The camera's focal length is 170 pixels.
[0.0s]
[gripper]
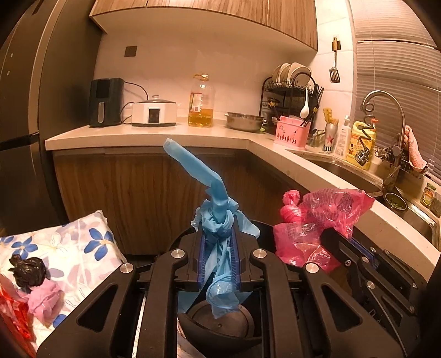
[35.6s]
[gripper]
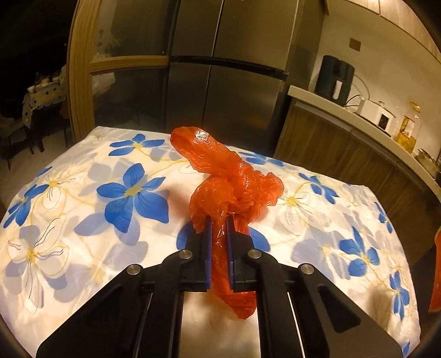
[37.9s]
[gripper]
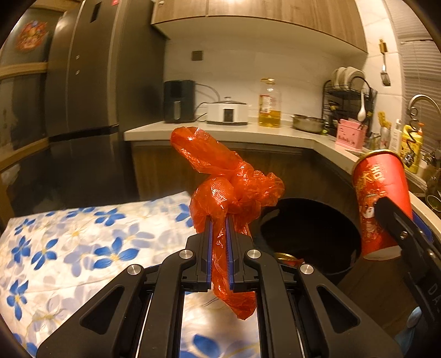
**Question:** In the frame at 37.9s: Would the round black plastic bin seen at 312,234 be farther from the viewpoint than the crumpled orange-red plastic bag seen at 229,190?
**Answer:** yes

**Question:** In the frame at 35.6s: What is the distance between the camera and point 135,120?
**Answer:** 99.8 cm

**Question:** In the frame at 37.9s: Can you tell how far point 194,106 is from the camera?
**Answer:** 109.3 cm

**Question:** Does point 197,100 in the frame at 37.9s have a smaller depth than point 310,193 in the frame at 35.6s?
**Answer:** no

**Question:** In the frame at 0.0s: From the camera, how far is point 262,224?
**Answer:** 30.7 cm

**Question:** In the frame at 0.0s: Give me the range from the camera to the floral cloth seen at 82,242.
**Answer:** 26.8 cm

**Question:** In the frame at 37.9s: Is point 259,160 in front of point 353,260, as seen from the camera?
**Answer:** no

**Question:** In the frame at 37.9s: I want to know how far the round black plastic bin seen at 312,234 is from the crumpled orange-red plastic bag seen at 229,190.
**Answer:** 36.8 cm

